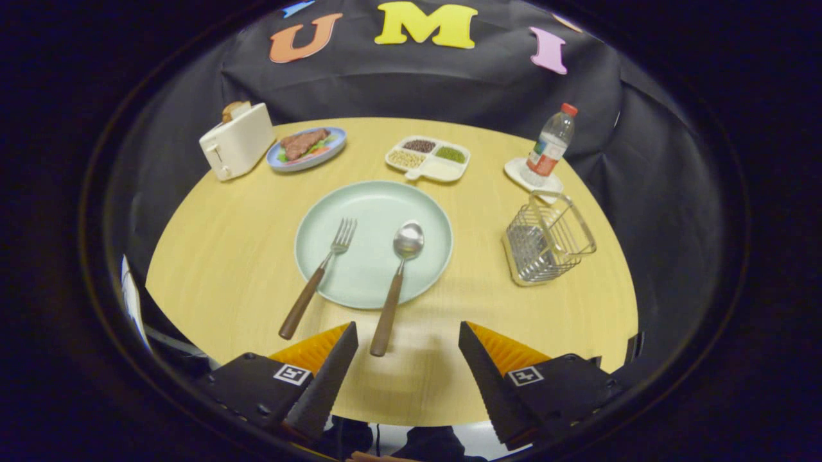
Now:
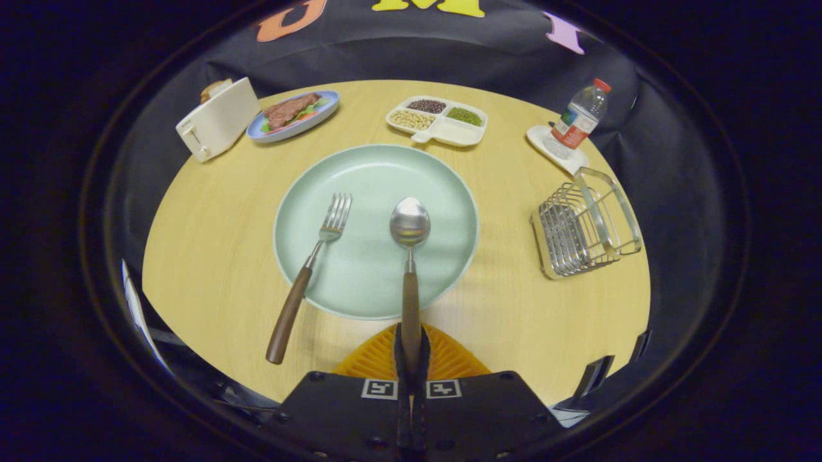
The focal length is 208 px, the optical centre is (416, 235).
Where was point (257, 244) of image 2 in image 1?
[276, 254]
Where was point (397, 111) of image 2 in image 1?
[394, 151]
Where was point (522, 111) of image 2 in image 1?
[504, 145]
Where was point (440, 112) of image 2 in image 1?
[430, 151]
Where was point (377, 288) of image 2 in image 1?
[374, 289]
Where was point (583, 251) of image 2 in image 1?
[541, 258]
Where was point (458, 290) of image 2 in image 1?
[438, 297]
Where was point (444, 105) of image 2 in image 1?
[434, 144]
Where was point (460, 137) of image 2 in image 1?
[445, 174]
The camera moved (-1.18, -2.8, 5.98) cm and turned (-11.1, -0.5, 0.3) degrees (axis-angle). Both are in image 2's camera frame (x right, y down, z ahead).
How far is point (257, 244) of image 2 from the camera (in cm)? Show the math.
Match in image 1: (276, 254)
Lens distortion: too large to triangulate
Depth by eye ≈ 19.0 cm
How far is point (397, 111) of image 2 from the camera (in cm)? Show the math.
Match in image 1: (394, 151)
Lens distortion: too large to triangulate
Depth by eye ≈ 29.9 cm
